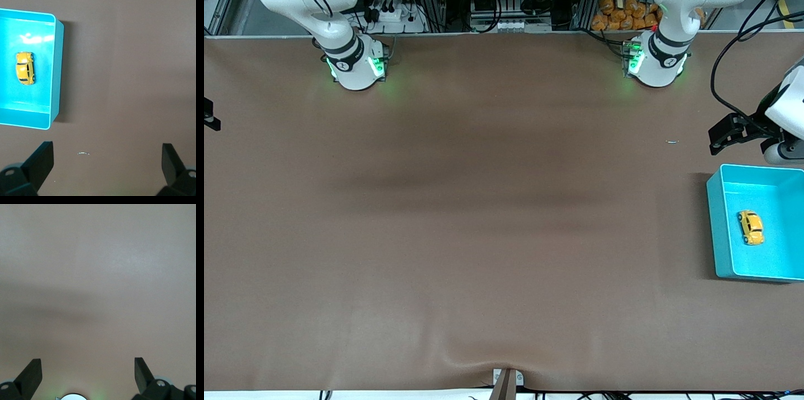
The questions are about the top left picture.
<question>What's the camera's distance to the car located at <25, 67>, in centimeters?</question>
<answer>56.8 centimeters</answer>
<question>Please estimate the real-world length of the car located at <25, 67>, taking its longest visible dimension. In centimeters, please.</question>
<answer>10.3 centimeters</answer>
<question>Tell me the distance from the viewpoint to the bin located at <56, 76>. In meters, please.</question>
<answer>0.557 meters</answer>
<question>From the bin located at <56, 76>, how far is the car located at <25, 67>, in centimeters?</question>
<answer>10.6 centimeters</answer>
